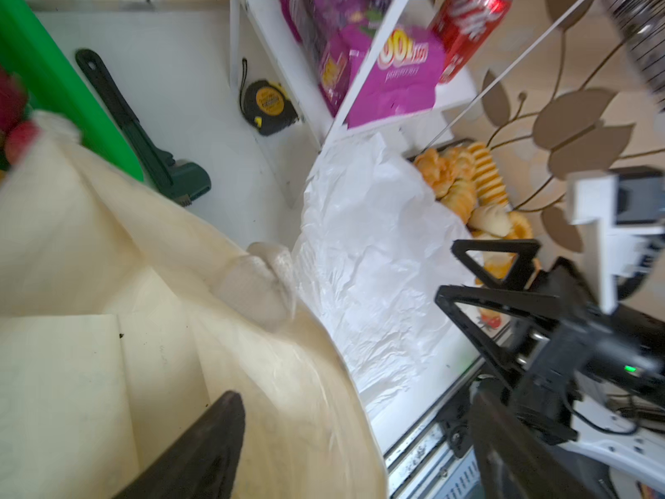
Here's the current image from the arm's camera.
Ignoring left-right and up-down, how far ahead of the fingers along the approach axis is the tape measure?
Along where the gripper points, the separation between its tips and the tape measure is 15.8 inches.
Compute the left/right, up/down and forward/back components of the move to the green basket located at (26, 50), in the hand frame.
Relative to the gripper's fingertips, the green basket is positioned 12.6 inches to the left, 5.0 inches up and 10.5 inches forward.
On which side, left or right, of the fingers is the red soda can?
The red soda can lies to the gripper's right.
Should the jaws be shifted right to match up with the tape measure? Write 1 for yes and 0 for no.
0
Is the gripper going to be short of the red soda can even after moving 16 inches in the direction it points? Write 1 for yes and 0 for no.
0
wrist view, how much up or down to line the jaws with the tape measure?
The up/down offset of the tape measure from the tool axis, in the gripper frame, is 3.1 inches up.
